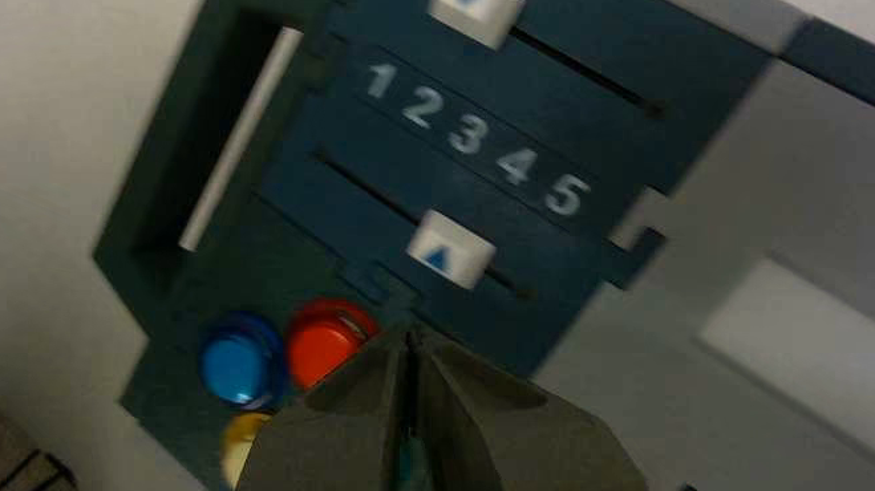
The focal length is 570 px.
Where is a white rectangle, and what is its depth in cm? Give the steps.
Pixel: (861, 376)
Opposite edges: (803, 404), (861, 315)
Span in the image = √((861 - 803)² + (404 - 315)²) = 106 px
Physical span ≈ 2.4 cm
Distance from the camera = focal length × physical span / span in the image = 570 × 2.4 / 106 = 12.9 cm
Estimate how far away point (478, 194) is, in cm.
15.1
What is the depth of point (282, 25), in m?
0.182
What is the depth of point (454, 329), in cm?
15.7
